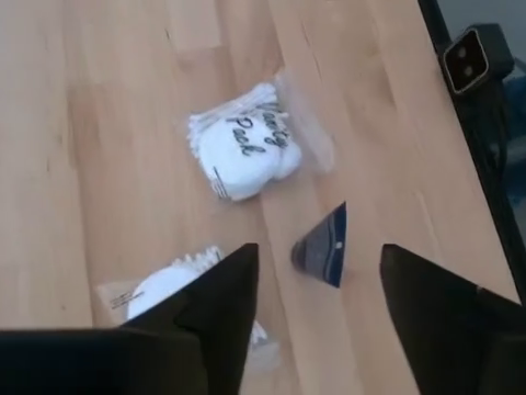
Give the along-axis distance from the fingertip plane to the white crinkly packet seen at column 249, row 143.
173 millimeters
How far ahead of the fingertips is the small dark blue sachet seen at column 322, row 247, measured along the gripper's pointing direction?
93 millimeters
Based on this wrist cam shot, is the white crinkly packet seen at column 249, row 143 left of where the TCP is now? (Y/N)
Y
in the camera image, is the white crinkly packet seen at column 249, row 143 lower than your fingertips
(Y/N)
N
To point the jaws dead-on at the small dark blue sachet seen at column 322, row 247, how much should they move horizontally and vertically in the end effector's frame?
9 millimeters right, then 43 millimeters down
